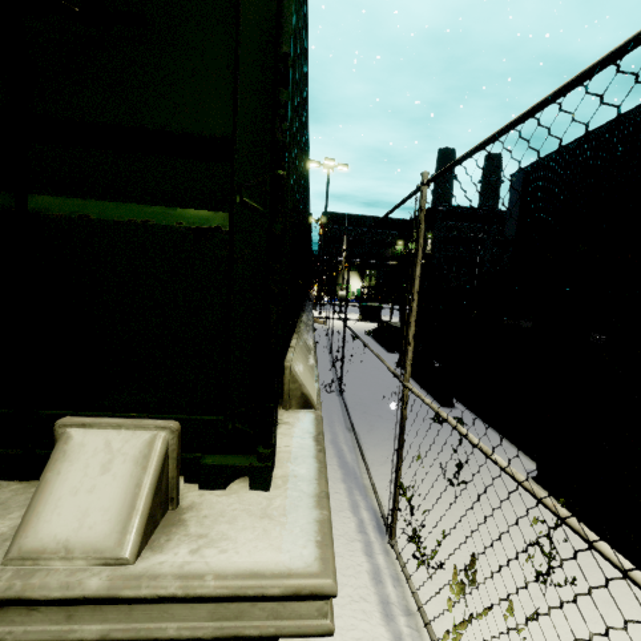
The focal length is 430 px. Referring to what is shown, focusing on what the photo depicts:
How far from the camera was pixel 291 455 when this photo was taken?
5.42 feet

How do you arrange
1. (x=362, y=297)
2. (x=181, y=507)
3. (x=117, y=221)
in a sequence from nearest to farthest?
1. (x=181, y=507)
2. (x=117, y=221)
3. (x=362, y=297)

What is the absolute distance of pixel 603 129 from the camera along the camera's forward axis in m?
10.2

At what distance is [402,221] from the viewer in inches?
3056

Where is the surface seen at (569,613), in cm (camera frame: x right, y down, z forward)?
(184, 216, 284)

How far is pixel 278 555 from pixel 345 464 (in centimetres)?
424

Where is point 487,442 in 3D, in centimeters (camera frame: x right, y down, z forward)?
(266, 194, 640)

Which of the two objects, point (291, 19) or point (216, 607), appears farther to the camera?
point (291, 19)

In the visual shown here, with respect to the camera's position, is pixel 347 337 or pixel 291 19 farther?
pixel 347 337

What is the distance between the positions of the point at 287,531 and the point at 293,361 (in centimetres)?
133

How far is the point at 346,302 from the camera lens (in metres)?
8.51

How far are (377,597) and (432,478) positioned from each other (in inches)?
93.8

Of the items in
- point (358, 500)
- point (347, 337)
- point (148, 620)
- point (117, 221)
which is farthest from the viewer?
point (347, 337)

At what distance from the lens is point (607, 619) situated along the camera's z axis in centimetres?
280

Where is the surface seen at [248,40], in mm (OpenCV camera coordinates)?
(-198, -798, 1298)

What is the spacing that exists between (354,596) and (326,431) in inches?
133

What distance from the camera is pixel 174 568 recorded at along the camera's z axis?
0.98m

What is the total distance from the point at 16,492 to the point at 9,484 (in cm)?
7

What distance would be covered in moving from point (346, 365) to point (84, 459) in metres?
11.3

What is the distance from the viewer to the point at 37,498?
3.52ft

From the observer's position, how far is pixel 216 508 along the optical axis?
1246mm

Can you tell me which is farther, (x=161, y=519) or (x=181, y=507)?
(x=181, y=507)

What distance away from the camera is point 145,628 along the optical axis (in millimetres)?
941
